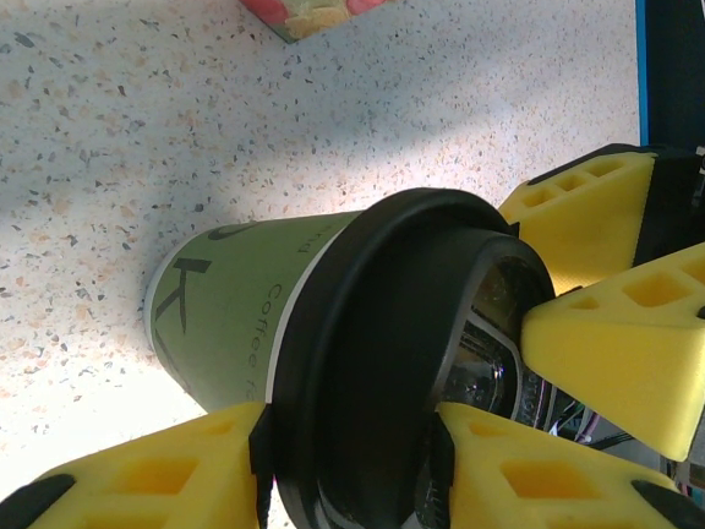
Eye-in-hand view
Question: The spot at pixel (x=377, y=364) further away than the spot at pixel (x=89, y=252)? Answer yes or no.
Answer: No

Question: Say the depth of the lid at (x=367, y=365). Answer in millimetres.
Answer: 84 mm

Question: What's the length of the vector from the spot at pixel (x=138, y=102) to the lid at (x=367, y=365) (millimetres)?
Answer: 132 mm

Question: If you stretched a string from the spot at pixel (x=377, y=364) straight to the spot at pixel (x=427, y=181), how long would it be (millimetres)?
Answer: 211 mm

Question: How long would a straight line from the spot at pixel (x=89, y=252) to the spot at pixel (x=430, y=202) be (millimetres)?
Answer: 119 mm

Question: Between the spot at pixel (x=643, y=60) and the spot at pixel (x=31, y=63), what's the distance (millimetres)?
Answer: 632 mm

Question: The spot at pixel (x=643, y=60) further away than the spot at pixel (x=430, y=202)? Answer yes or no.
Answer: Yes

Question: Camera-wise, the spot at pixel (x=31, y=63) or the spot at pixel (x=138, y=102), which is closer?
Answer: The spot at pixel (x=31, y=63)

